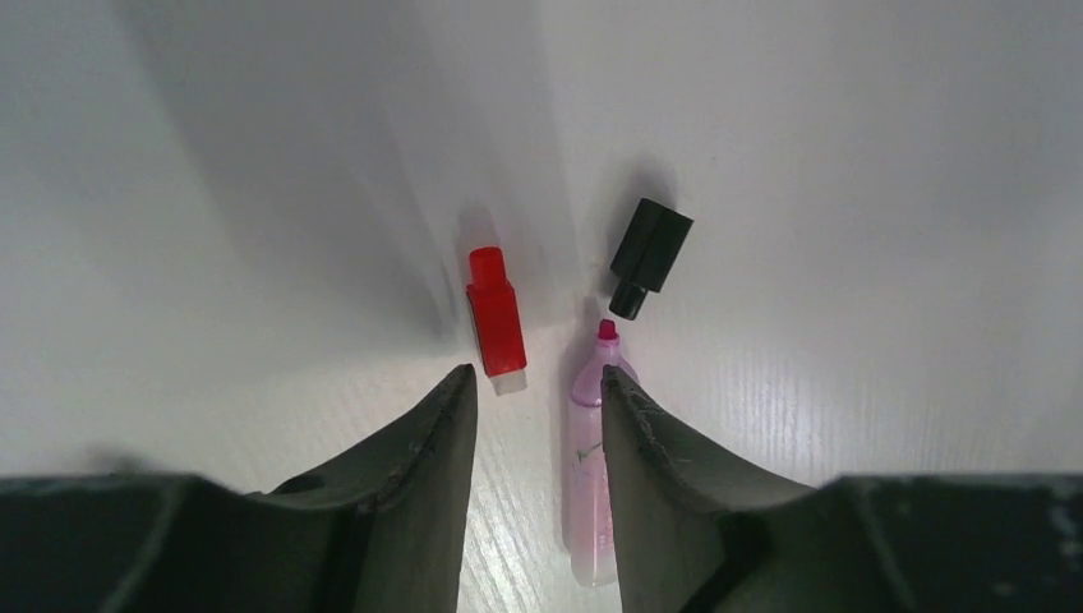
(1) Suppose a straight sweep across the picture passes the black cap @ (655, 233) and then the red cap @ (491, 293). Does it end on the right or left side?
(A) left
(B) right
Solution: A
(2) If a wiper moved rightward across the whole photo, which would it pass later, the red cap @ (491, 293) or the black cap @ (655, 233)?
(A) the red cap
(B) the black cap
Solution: B
